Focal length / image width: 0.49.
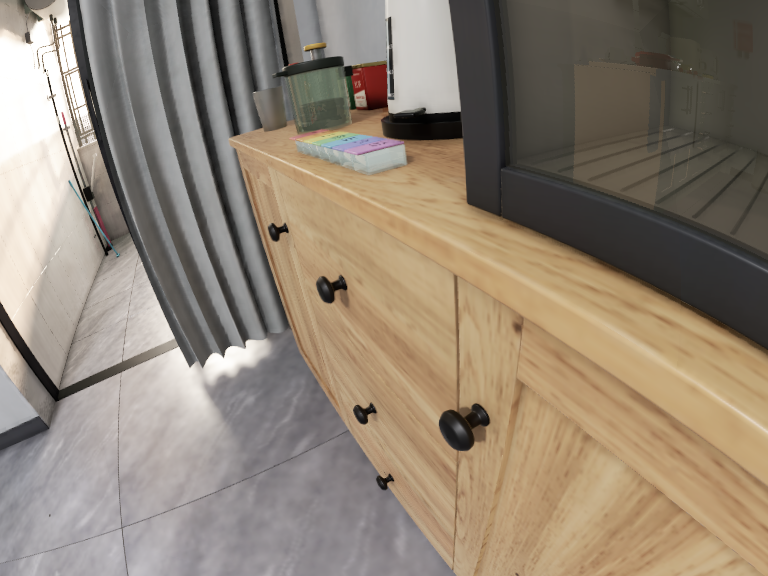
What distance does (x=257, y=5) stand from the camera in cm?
87.3

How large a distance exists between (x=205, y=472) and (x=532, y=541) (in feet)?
3.251

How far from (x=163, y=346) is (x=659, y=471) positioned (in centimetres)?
177.8

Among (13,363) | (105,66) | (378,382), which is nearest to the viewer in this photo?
(378,382)

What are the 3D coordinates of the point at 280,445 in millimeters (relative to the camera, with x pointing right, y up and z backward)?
(-304, -462, -1016)

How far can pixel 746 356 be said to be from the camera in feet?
0.308

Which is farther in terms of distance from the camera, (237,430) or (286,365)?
(286,365)

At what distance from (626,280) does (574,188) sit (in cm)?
4.8

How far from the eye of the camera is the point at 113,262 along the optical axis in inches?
99.79

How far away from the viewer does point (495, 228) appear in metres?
0.204

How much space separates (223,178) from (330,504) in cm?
100.5

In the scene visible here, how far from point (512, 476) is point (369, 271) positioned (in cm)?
22.6

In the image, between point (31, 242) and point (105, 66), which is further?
point (31, 242)

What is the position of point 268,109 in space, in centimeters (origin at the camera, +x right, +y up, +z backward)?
(-25.9, 40.1, -75.6)

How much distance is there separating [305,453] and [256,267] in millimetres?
643

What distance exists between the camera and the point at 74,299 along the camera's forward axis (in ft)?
6.059

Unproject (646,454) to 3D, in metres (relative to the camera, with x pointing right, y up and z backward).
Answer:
(0.121, -0.077, -0.133)

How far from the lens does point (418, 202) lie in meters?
0.252

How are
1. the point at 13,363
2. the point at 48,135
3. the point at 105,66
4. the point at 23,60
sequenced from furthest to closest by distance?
the point at 48,135
the point at 23,60
the point at 13,363
the point at 105,66

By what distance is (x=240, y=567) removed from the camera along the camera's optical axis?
695 millimetres

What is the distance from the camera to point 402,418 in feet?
1.502

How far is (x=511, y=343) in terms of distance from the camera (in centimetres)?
20.3

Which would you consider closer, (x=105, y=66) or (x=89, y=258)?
(x=105, y=66)
